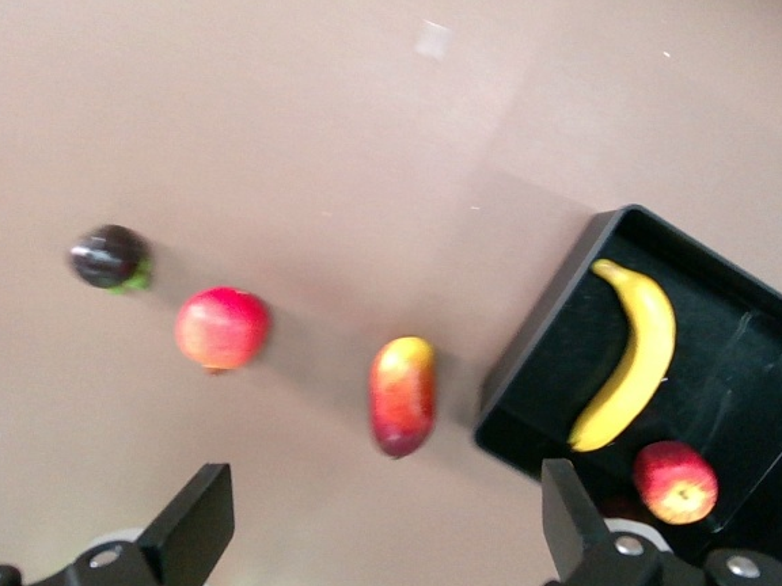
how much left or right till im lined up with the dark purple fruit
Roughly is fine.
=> About 283 mm left, I think.
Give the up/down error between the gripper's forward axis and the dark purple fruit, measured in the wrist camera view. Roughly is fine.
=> Jog 50 mm up.
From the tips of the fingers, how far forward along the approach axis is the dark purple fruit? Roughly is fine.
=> That'd be 331 mm.
